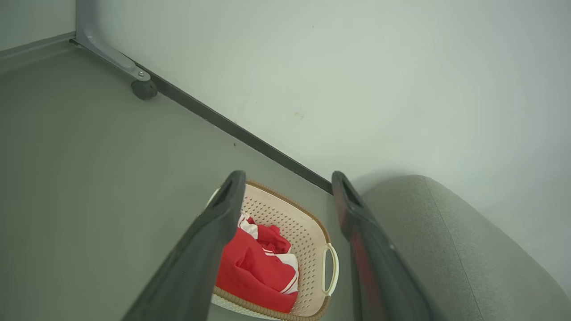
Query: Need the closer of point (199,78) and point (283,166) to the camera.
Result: Point (199,78)
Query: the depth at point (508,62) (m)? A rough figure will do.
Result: 0.49 meters
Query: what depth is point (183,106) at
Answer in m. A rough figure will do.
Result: 0.69 meters
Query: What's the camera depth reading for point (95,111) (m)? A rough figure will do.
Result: 0.52 meters
